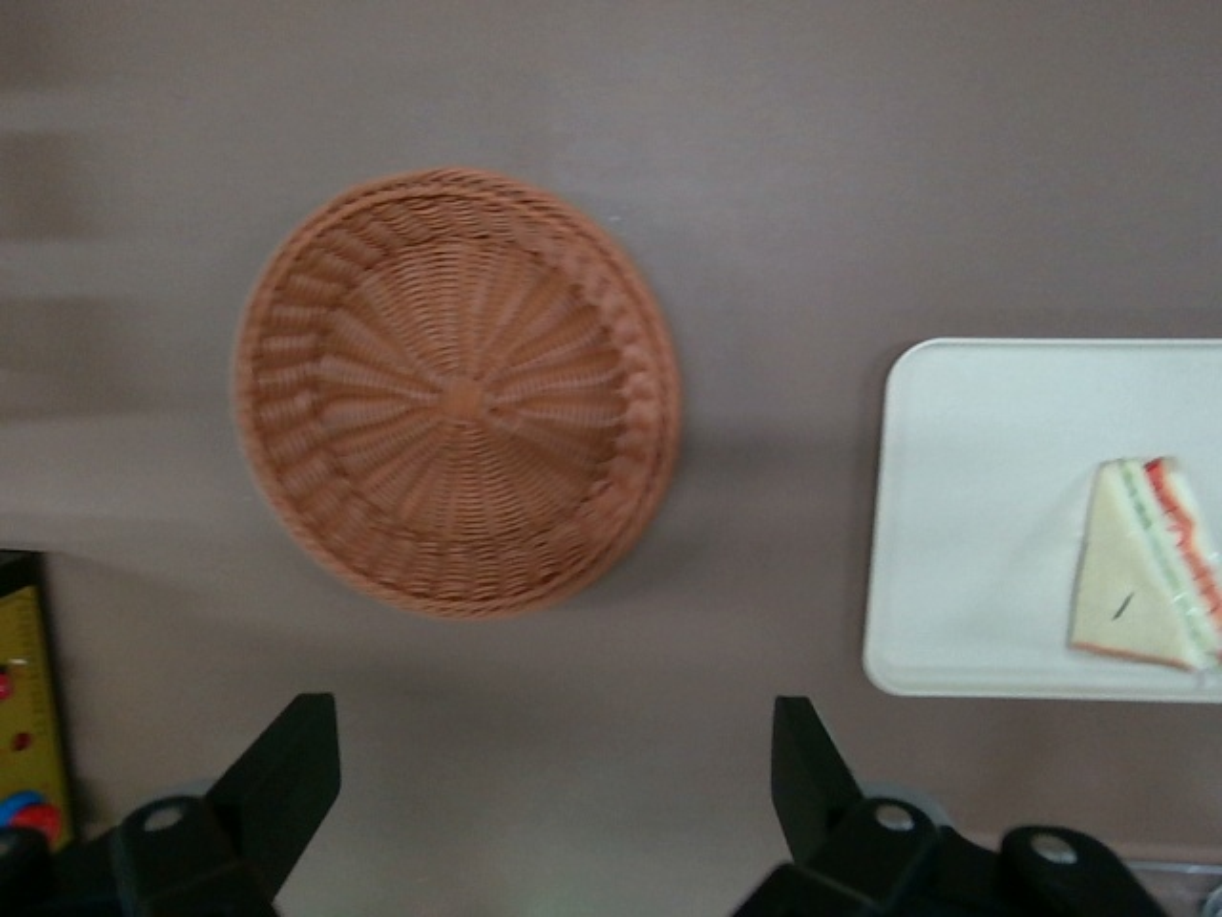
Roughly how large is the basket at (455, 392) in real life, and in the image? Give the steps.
Physical size ≈ 29.1 cm
Edges: (457, 170), (457, 618)
Size in the image = 618 − 170 = 448 px
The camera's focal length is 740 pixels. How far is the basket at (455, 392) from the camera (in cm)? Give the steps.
Distance = focal length × physical size ÷ size in the image = 740 × 29.1 ÷ 448 = 48.1 cm
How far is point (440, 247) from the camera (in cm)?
49.5
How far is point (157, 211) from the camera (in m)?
0.514
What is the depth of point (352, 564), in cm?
51.5
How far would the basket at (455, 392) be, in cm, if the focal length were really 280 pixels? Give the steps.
Distance = focal length × physical size ÷ size in the image = 280 × 29.1 ÷ 448 = 18.2 cm
